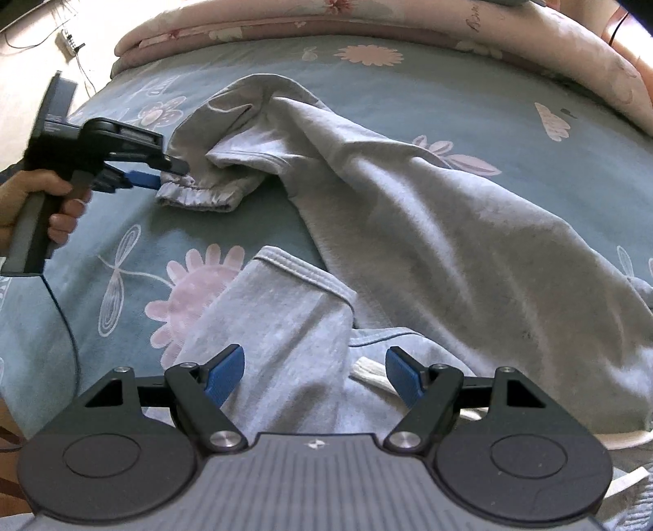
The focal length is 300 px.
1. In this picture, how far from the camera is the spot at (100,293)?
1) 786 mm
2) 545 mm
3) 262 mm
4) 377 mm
3
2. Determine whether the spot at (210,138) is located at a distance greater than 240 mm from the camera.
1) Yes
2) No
1
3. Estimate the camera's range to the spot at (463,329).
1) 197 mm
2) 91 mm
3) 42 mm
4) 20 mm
1
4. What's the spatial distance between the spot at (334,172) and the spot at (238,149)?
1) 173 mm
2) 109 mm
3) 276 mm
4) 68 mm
2
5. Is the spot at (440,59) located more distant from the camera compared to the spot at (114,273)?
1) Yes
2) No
1
